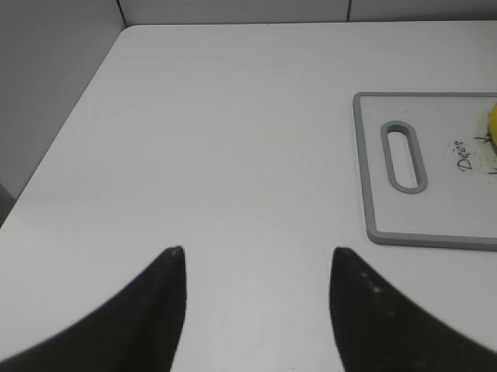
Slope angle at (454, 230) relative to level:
0 degrees
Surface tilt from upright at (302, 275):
90 degrees
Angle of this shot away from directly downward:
39 degrees
